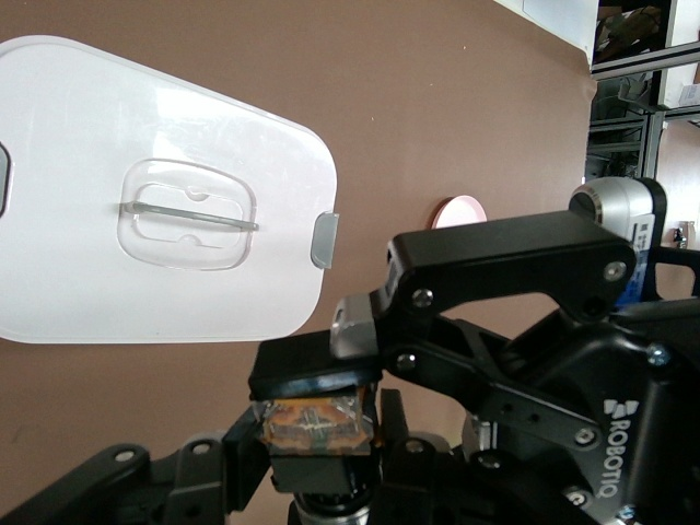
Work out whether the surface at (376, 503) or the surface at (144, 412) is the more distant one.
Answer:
The surface at (144, 412)
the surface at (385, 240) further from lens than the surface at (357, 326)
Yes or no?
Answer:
Yes
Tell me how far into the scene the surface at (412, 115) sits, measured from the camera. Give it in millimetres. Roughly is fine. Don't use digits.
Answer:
Seven hundred sixty-nine millimetres
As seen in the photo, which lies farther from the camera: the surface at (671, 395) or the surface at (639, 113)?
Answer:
The surface at (639, 113)
